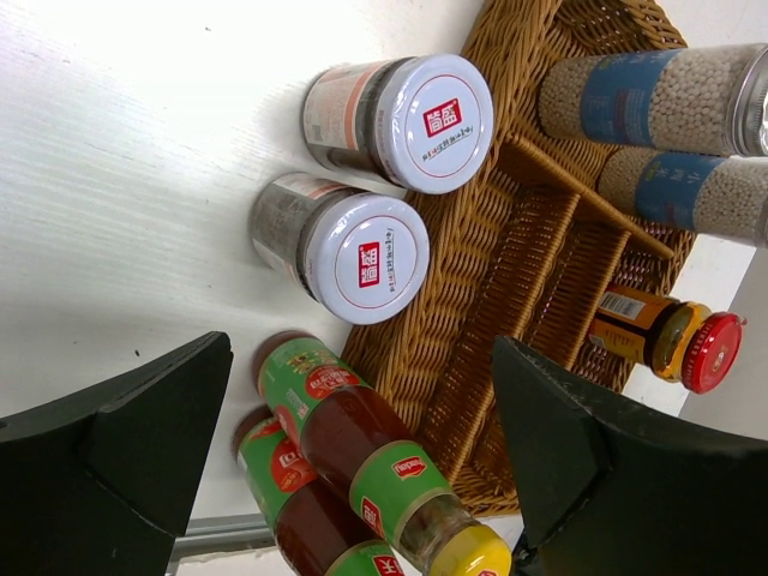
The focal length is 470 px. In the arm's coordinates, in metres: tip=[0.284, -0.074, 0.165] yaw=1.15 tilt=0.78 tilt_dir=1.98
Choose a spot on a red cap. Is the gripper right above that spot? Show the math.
Red cap: pixel (711, 354)
Spot straight below the gripper: (219, 247)
Gap right in the image: about 0.301 m
Gap up in the image: about -0.091 m
Image right, in the arm's axes = (cos(yaw), sin(yaw)) = (cos(1.15), sin(1.15)) = (0.408, 0.913)
Image up, in the arm's axes = (-sin(yaw), cos(yaw)) = (-0.913, 0.408)
Move = gap right * image right + gap up * image up = 0.301 * (0.408, 0.913) + (-0.091) * (-0.913, 0.408) = (0.206, 0.238) m
Goal = tip + move = (0.284, -0.074) + (0.206, 0.238) = (0.490, 0.164) m
Distance to move = sqrt(0.206^2 + 0.238^2) = 0.315 m
Lined up (within 0.02 m)? 0.315 >= 0.02, so no
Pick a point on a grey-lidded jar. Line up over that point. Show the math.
Grey-lidded jar: pixel (689, 99)
Spot straight below the gripper: (219, 247)
Gap right in the image: about 0.234 m
Gap up in the image: about 0.080 m
Image right, in the arm's axes = (cos(yaw), sin(yaw)) = (cos(1.15), sin(1.15)) = (0.408, 0.913)
Image up, in the arm's axes = (-sin(yaw), cos(yaw)) = (-0.913, 0.408)
Move = gap right * image right + gap up * image up = 0.234 * (0.408, 0.913) + 0.080 * (-0.913, 0.408) = (0.022, 0.246) m
Goal = tip + move = (0.284, -0.074) + (0.022, 0.246) = (0.306, 0.172) m
Distance to move = sqrt(0.022^2 + 0.246^2) = 0.247 m
Lined up before the move (within 0.02 m)? 0.247 >= 0.02, so no
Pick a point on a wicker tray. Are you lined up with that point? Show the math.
Wicker tray: pixel (529, 246)
Spot straight below the gripper: (219, 247)
Gap right in the image: about 0.218 m
Gap up in the image: about -0.021 m
Image right, in the arm's axes = (cos(yaw), sin(yaw)) = (cos(1.15), sin(1.15)) = (0.408, 0.913)
Image up, in the arm's axes = (-sin(yaw), cos(yaw)) = (-0.913, 0.408)
Move = gap right * image right + gap up * image up = 0.218 * (0.408, 0.913) + (-0.021) * (-0.913, 0.408) = (0.108, 0.190) m
Goal = tip + move = (0.284, -0.074) + (0.108, 0.190) = (0.392, 0.116) m
Distance to move = sqrt(0.108^2 + 0.190^2) = 0.219 m
Lined up (within 0.02 m)? 0.219 >= 0.02, so no
